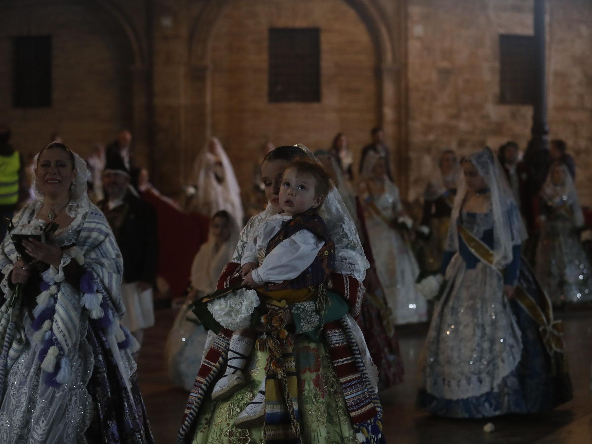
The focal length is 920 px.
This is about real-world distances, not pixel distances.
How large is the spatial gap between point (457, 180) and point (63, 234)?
590 cm

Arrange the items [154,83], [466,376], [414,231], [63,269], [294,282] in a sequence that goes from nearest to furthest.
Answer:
[294,282]
[63,269]
[466,376]
[414,231]
[154,83]

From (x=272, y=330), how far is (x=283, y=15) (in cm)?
1567

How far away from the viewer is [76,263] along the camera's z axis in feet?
14.9

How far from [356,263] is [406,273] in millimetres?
6350

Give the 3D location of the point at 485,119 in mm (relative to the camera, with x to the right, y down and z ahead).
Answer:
(4025, -2182, 19398)

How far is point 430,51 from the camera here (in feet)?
61.4

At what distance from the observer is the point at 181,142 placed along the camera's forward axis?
18.1 m

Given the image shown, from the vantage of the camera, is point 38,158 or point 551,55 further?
point 551,55

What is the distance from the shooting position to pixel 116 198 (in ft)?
24.1

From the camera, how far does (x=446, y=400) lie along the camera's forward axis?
6143 millimetres

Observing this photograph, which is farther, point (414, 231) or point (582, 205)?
point (582, 205)

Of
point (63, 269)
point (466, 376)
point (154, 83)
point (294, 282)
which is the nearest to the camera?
point (294, 282)

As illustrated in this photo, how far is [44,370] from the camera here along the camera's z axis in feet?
14.2

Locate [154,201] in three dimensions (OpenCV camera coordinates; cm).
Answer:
(-183, -27, 1187)

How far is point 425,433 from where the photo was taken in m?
5.87

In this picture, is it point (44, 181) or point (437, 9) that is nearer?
point (44, 181)

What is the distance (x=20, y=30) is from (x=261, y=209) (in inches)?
307

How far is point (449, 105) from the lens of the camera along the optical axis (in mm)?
18876

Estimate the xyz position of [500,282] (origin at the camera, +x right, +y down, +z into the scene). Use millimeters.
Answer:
(1374, 406, 6158)

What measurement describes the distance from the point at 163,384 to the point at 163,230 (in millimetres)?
4573

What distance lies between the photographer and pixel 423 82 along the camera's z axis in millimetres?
18631

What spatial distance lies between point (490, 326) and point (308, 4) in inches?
537
